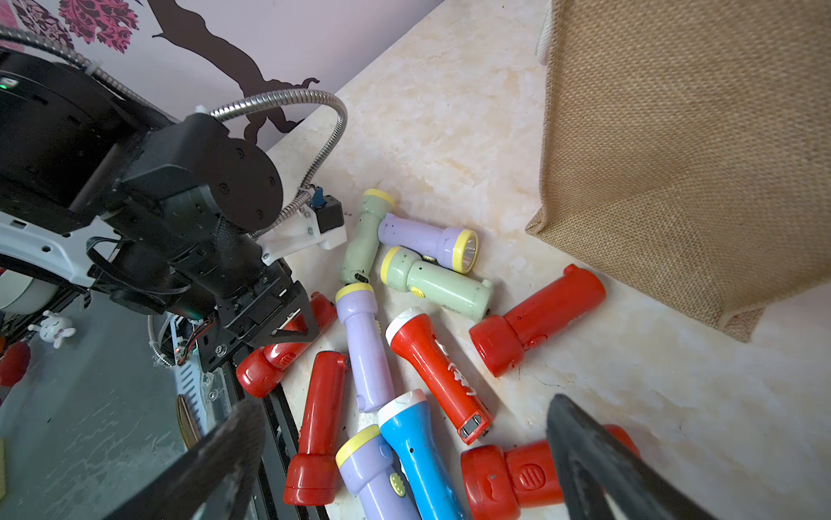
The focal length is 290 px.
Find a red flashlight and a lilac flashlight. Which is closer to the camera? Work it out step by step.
Red flashlight: at (515, 333), depth ≈ 25.3 cm
Lilac flashlight: at (451, 244), depth ≈ 30.9 cm
Comparison: 25.3 < 30.9
Closer to the camera: red flashlight
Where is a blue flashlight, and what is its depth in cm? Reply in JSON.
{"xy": [405, 425], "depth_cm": 24.4}
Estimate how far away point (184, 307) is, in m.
0.390
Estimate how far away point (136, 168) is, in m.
0.176
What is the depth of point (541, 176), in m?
0.249
